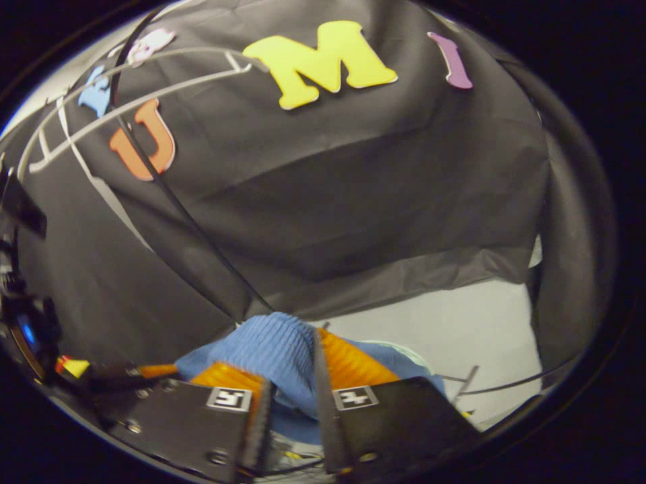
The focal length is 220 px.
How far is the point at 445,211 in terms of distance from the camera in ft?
2.54

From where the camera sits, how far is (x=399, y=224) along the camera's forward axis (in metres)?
0.83

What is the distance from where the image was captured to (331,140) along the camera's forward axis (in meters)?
0.56

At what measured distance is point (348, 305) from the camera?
1.14m

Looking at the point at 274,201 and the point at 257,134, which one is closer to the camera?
the point at 257,134

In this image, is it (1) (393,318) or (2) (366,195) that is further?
(1) (393,318)

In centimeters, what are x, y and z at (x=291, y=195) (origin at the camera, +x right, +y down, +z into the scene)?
(-9.7, -16.8, 66.8)

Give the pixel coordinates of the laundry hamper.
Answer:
[400, 347]

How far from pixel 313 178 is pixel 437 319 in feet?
3.20

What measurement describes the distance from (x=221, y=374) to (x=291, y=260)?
82.7 cm

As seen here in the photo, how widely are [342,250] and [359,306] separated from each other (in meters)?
0.44

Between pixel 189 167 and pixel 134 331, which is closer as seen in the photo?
pixel 189 167

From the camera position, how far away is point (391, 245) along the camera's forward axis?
3.079ft

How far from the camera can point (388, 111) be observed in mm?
479

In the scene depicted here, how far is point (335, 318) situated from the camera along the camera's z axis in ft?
3.85

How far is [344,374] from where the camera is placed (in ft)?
0.27

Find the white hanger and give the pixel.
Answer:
(130, 107)

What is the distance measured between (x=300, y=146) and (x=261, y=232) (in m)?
0.36

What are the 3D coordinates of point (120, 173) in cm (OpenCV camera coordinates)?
(-72.9, -30.1, 48.0)
